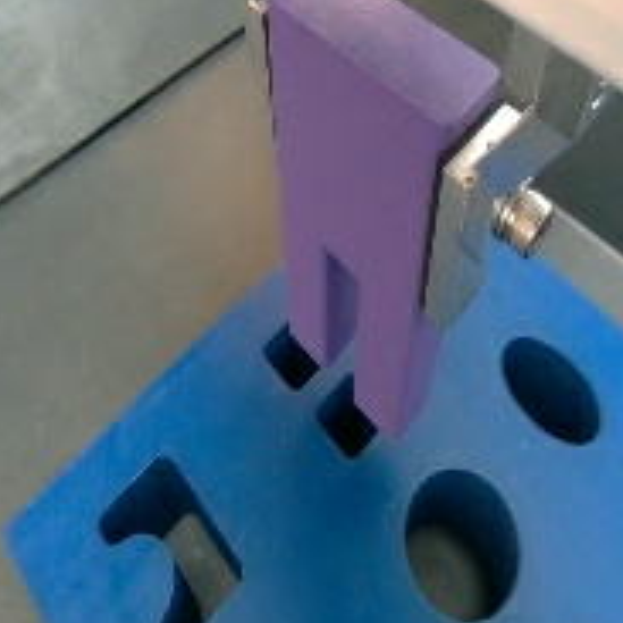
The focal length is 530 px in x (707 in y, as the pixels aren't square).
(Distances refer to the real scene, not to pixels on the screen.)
The direct distance between the spot at pixel <168, 379> and the spot at pixel <270, 365> works out to 4.3 cm.
The spot at pixel <617, 359> has a depth from the camera of 22.5 cm.
The distance from the camera to the spot at pixel <86, 52> is 36.2 cm.
Seen from the camera, the spot at pixel <168, 379> lies at a depth of 22.6 cm.
